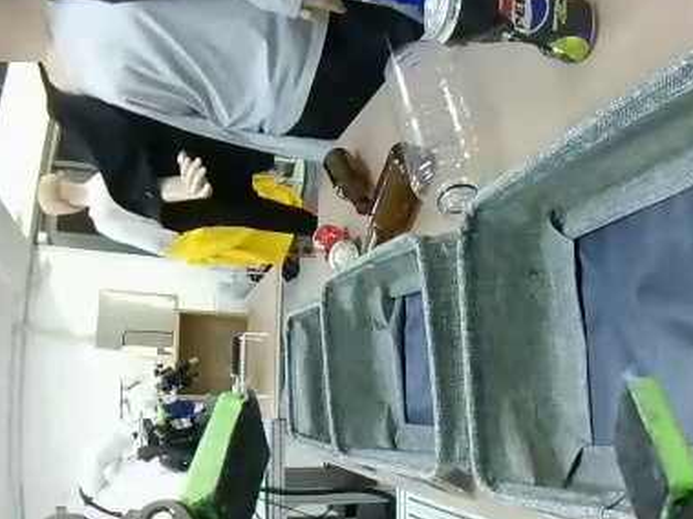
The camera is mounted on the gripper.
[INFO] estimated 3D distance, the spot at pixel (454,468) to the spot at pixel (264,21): 94.6 cm
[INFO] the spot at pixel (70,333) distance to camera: 566.0 cm
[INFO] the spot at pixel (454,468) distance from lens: 53.7 cm
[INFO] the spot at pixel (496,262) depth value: 50.2 cm
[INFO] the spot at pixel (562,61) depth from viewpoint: 51.8 cm
